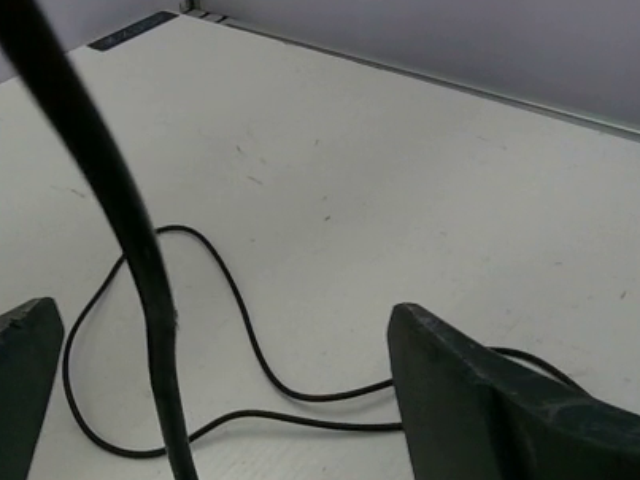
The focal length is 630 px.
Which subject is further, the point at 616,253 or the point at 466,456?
the point at 616,253

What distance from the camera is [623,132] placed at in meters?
0.494

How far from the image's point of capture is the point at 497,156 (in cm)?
45.6

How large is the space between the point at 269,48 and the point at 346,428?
428 mm

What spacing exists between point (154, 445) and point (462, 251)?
0.209 metres

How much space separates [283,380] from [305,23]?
47.5 centimetres

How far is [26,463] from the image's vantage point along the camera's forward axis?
4.90 inches

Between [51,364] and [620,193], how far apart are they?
381 mm

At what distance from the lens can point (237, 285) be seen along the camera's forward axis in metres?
0.371

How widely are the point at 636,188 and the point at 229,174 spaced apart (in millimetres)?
270

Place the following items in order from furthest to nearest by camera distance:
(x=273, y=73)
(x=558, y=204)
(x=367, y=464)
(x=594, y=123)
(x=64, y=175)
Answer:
(x=273, y=73)
(x=594, y=123)
(x=64, y=175)
(x=558, y=204)
(x=367, y=464)

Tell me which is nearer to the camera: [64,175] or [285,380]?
[285,380]

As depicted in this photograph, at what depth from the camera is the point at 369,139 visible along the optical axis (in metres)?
0.482

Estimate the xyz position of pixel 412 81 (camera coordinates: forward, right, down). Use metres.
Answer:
(0.545, 0.077, -0.135)

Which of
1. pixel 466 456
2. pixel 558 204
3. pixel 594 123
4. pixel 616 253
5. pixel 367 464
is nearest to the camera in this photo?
pixel 466 456

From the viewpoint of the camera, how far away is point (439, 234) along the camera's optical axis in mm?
398

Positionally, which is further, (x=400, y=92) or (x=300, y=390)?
(x=400, y=92)

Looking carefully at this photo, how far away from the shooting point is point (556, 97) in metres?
0.556

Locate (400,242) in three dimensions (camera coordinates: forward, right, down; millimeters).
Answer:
(393, 49, 2)

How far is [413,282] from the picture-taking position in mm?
367

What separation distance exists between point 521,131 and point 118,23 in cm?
45.7

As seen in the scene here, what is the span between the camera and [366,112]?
1.681ft

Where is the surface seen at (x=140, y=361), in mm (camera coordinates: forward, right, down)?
(330, -97, 66)
